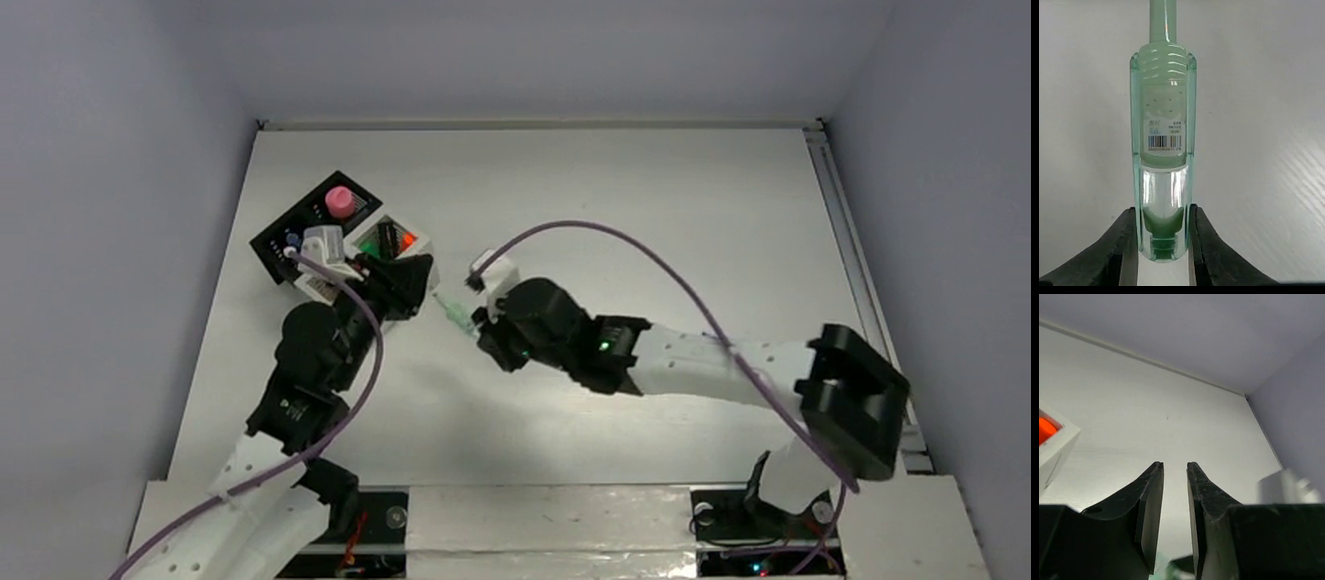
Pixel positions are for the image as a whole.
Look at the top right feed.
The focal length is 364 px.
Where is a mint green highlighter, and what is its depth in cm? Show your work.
Position in the image: (1162, 130)
Edges: (1131, 113), (1195, 113)
Span in pixels = 1195 − 1131 = 64 px
True span ≈ 2.6 cm
Depth = focal length × true span ÷ span in pixels = 364 × 2.6 ÷ 64 = 14.8 cm
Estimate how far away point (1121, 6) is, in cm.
28.5
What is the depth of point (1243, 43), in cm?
27.7
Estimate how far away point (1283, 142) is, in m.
0.27
